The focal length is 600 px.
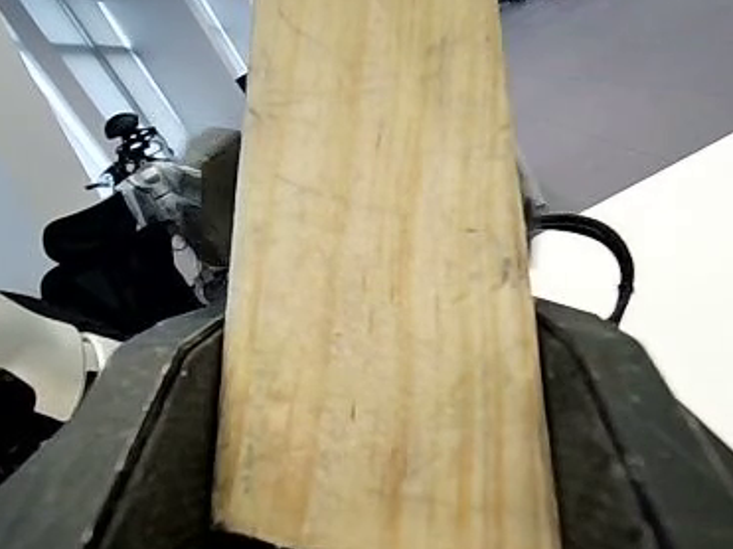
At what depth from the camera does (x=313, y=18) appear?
0.309 ft

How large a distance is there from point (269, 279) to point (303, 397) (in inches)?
0.67

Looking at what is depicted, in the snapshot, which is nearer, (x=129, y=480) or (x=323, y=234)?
(x=129, y=480)

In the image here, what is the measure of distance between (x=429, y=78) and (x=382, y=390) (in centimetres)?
4.6

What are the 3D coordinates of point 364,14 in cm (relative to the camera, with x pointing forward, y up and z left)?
(9.3, 4.0, 0.0)

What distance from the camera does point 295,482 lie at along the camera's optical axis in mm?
71

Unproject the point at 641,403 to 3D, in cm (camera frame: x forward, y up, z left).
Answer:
(6.3, -1.4, -2.9)

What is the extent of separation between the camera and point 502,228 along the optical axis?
0.081m

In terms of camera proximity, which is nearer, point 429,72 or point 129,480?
point 129,480

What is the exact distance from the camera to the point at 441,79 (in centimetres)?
8.8

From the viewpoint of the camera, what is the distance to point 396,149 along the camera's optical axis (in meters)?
0.085

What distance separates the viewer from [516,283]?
3.12 inches

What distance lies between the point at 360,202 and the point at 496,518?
44mm

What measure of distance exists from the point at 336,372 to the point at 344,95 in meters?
0.041

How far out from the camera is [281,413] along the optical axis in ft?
0.245

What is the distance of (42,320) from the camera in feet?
0.983

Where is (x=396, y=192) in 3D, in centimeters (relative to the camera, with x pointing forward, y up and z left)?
(8.3, 1.1, -0.4)

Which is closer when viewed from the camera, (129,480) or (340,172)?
(129,480)

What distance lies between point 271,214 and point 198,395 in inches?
1.07

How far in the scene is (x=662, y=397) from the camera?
2.50 inches
